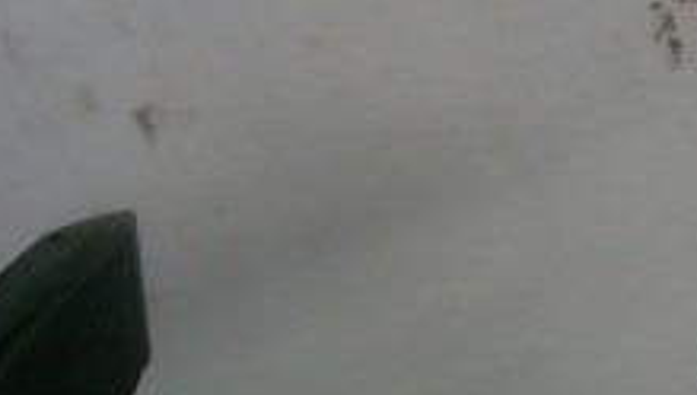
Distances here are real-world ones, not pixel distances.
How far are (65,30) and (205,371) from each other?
81mm

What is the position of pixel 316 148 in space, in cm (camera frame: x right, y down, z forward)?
(-0.7, -1.1, 15.3)

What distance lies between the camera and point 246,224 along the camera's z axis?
154 millimetres

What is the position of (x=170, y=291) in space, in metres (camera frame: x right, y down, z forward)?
(-0.040, 0.021, 0.155)

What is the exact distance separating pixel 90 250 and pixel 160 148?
0.226ft

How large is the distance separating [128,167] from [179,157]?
11mm

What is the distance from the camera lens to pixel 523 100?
0.154m

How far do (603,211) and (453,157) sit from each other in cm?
3.7

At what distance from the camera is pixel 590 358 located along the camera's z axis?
16.3 centimetres

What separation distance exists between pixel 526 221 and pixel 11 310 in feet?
0.378

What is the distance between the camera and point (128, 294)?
9.5cm

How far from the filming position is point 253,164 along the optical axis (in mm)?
153

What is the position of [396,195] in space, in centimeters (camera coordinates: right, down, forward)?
(1.1, 0.0, 15.5)

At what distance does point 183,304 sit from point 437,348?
0.059 meters

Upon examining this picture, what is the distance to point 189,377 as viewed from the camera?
0.519ft

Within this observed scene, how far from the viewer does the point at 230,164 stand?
6.01 inches

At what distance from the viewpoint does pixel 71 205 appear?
0.152 metres

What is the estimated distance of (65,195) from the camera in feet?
0.497
